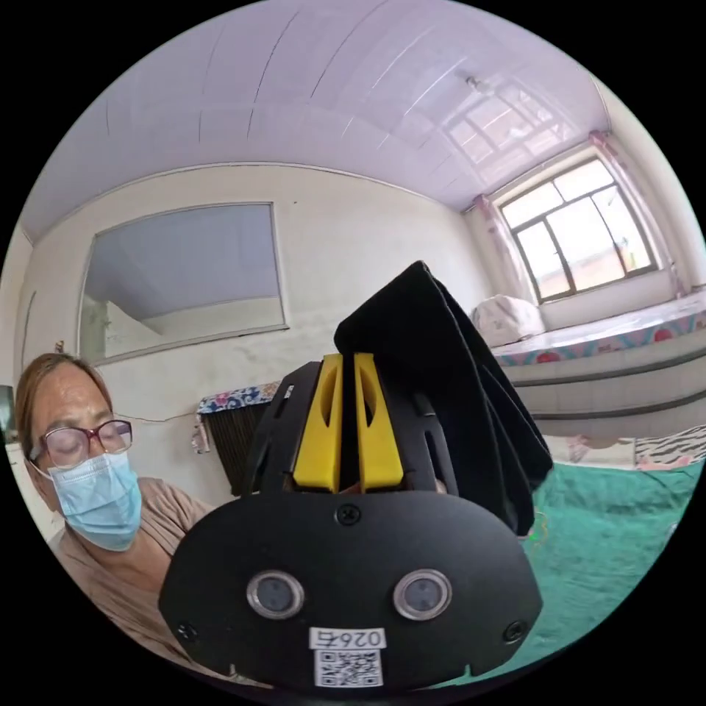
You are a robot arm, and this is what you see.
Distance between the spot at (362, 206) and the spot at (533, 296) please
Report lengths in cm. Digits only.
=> 339
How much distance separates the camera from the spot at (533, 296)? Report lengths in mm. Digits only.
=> 2951
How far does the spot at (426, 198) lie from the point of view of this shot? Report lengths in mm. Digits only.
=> 3260
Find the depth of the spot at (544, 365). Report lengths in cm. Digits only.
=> 120
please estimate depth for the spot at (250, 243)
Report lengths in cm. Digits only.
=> 185
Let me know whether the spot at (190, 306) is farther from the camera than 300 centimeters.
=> Nope
